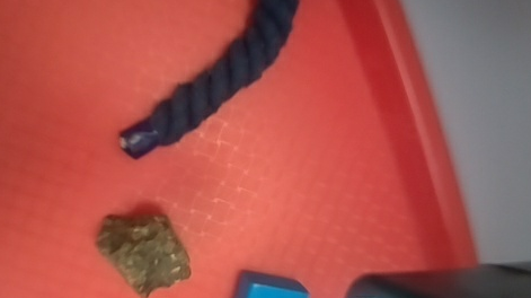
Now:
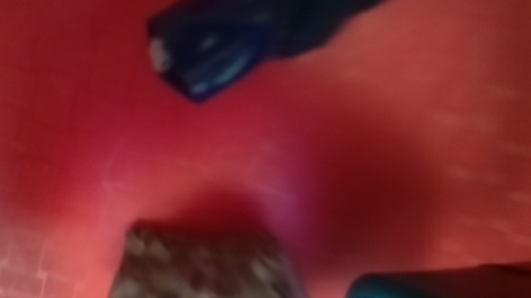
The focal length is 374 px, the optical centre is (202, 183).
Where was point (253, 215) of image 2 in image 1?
[159, 211]
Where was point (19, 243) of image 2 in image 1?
[50, 226]
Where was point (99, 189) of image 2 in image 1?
[92, 199]
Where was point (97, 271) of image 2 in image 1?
[87, 241]
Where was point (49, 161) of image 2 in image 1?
[71, 186]
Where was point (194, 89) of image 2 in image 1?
[135, 155]
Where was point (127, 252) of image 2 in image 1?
[104, 224]
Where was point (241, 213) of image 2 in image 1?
[154, 211]
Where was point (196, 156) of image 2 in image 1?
[135, 184]
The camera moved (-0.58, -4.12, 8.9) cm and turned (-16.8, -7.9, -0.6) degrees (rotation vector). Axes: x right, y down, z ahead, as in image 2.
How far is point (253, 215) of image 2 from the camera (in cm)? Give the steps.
Match in image 1: (159, 211)
Lens distortion: small
With the camera's turn undone = (159, 211) rotated by (16.8, 7.9, 0.6) degrees = (211, 100)
Disparity in y = 100 - 215 = -115 px
Pixels from centre = 100 - 183 = -83 px
Depth = (focal length · move down - pixels from centre · move ahead) / disparity = (374 · (-4.12) - (-83) · 8.9) / (-115) = (-1540.88 - (-738.7)) / (-115) = -802.18 / (-115) = 7.0 cm
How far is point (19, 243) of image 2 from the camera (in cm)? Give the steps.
Match in image 1: (50, 226)
Lens distortion: small
With the camera's turn undone = (50, 226) rotated by (16.8, 7.9, 0.6) degrees = (106, 115)
Disparity in y = 115 - 243 = -128 px
Pixels from centre = 115 - 183 = -68 px
Depth = (focal length · move down - pixels from centre · move ahead) / disparity = (374 · (-4.12) - (-68) · 8.9) / (-128) = (-1540.88 - (-605.2)) / (-128) = -935.68 / (-128) = 7.3 cm
